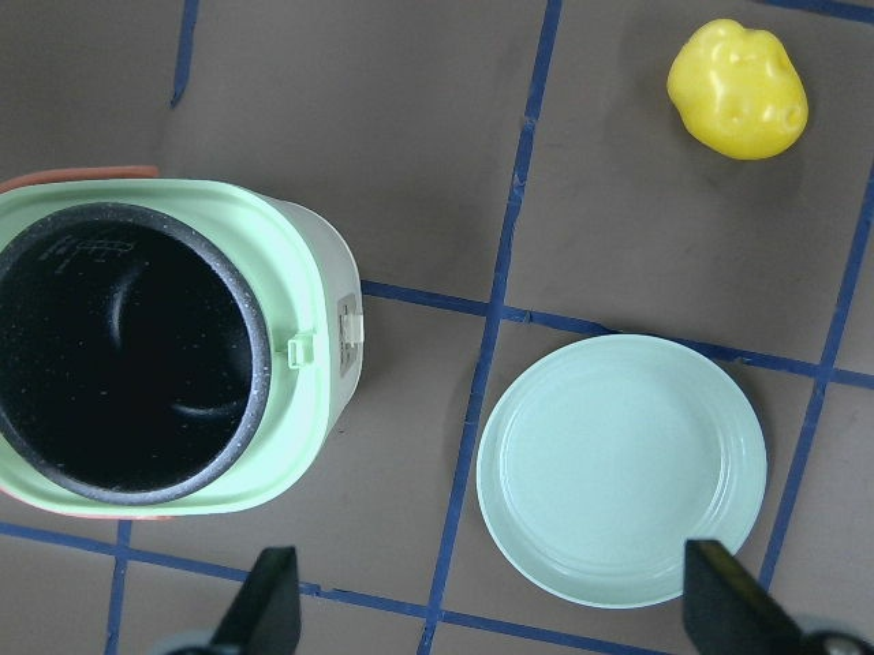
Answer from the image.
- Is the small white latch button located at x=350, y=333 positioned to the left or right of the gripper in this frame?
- left
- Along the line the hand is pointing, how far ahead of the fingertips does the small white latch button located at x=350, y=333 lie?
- 21.0 cm
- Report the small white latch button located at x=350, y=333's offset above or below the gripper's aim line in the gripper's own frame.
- up 3.6 cm
